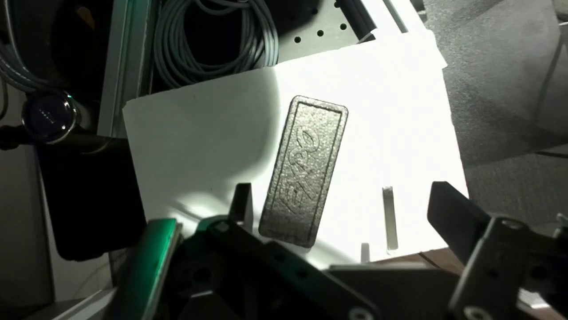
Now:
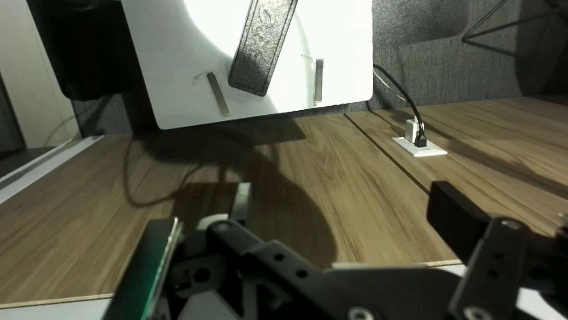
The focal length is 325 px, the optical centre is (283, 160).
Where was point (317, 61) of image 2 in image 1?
[384, 191]
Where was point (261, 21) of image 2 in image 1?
[300, 145]
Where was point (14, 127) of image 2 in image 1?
[49, 277]
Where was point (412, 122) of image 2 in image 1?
hidden
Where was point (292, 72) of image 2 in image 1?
[349, 209]
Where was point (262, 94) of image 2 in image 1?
[309, 244]
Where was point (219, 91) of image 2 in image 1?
hidden
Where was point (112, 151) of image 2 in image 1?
hidden
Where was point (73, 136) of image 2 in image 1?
[104, 286]
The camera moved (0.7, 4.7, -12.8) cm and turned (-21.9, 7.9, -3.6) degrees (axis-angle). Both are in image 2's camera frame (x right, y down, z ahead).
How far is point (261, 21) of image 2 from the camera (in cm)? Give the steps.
Same point in image 1: (300, 145)
Lens distortion: small
With the camera's turn undone = (300, 145) rotated by (21.9, -7.9, 3.6) degrees = (259, 11)
Disparity in y = 11 - 21 = -10 px
Pixels from centre = 11 - 160 = -149 px
Depth = (focal length · move down - pixels from centre · move ahead) / disparity = (325 · 4.7 - (-149) · (-12.8)) / (-10) = (1527.5 - 1907.2) / (-10) = -379.7 / (-10) = 38.0 cm
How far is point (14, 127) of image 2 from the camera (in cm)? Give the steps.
Same point in image 1: (49, 277)
Lens distortion: small
With the camera's turn undone = (49, 277) rotated by (21.9, -7.9, 3.6) degrees = (-14, 137)
Disparity in x = -14 - 14 = -28 px
Pixels from centre = -14 - 283 = -297 px
Depth = (focal length · move right - pixels from centre · move ahead) / disparity = (325 · 0.7 - (-297) · (-12.8)) / (-28) = (227.5 - 3801.6) / (-28) = -3574.1 / (-28) = 127.6 cm
